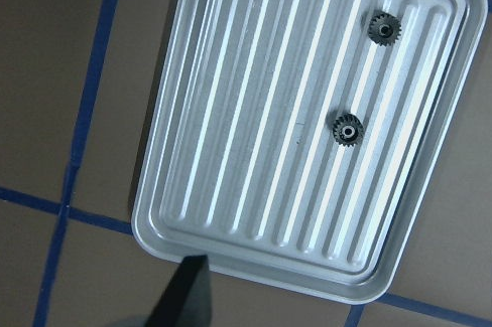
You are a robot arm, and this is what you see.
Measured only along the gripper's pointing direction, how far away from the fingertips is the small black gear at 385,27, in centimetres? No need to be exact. 17
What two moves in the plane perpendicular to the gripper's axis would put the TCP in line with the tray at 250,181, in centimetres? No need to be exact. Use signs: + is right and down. (-6, 3)
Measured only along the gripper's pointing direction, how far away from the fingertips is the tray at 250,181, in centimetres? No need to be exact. 19
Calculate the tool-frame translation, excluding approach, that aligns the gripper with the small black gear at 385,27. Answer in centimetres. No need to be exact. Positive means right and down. (4, -9)
